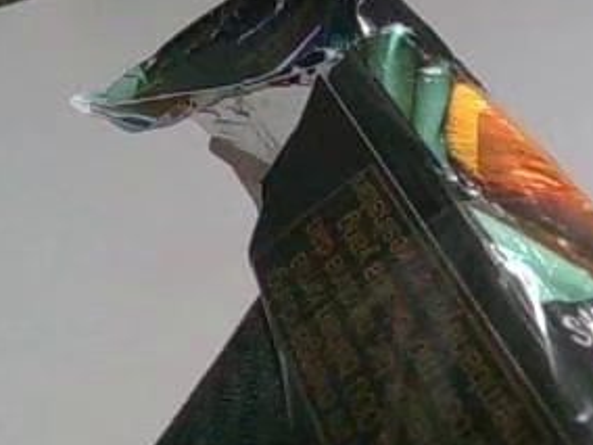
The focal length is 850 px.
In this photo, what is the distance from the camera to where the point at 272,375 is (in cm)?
7.0

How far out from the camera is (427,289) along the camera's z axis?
0.062 metres

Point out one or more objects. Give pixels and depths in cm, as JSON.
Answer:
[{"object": "crinkled foil snack wrapper", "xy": [466, 408], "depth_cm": 5.9}]

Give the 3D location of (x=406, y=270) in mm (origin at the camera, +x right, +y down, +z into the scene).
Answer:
(8, 4, 63)

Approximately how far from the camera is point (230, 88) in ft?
0.274

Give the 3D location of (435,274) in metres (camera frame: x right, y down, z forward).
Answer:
(0.010, 0.004, 0.062)

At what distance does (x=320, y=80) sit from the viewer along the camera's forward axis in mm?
77

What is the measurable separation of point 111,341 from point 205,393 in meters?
0.199

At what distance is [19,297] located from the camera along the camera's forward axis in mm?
290

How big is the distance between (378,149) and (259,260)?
0.050ft

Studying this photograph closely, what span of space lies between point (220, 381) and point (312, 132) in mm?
23

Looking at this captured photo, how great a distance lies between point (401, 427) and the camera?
6.2 cm

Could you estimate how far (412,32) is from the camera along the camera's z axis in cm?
7.8

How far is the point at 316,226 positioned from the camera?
7.1 centimetres
